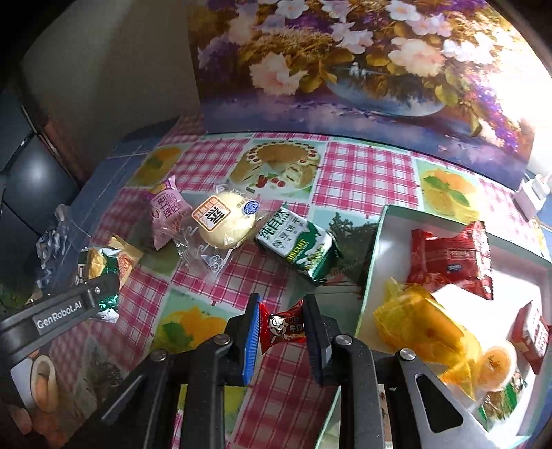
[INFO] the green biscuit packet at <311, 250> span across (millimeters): 41
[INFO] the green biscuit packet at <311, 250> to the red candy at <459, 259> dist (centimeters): 12.3
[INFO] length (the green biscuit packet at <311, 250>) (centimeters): 7.1
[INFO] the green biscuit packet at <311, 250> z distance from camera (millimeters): 172
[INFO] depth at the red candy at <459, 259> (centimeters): 11.7
